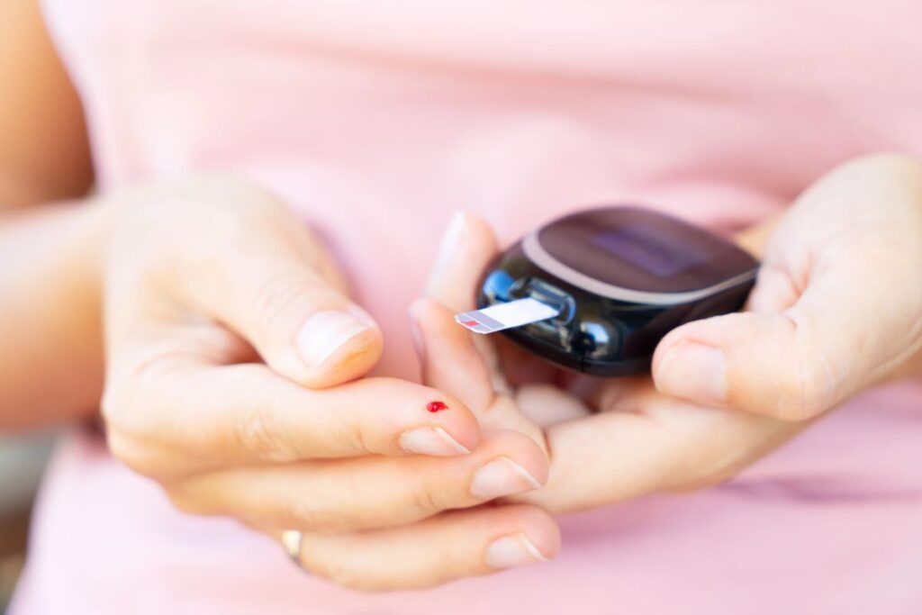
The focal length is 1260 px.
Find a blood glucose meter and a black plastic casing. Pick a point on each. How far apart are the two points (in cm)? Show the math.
Blood glucose meter: at (608, 286), depth ≈ 26.4 cm
Black plastic casing: at (592, 318), depth ≈ 25.5 cm
Gap across the image ≈ 0.8 cm
Depth gap = 26.4 - 25.5 = 0.9 cm
Total distance = sqrt(gap across the image^2 + depth gap^2) = sqrt(0.8^2 + 0.9^2) = 1.2 cm
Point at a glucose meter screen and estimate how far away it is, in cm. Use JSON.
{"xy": [648, 250], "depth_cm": 27.9}
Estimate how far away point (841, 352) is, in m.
0.231
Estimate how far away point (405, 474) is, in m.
0.238
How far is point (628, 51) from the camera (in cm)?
28.7
